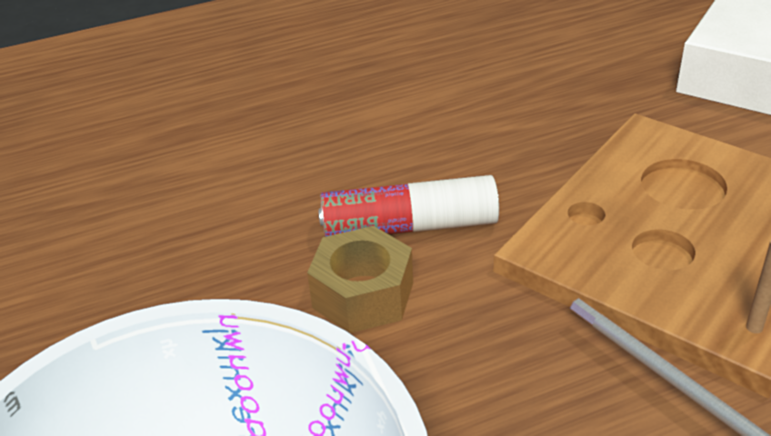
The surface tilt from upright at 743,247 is 90°.
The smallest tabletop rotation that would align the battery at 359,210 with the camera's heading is 86°.
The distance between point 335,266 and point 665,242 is 4.7 inches.
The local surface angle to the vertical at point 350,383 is 15°.
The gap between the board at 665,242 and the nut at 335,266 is 1.2 inches.
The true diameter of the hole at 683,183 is 1.2 inches.
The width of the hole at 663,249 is 0.9 inches.
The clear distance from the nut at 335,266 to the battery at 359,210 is 0.3 inches.
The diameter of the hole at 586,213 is 0.5 inches.
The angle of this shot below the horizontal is 39°.
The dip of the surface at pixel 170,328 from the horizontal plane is 84°.
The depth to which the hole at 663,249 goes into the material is 0.2 inches.
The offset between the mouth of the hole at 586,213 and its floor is 0.2 inches.
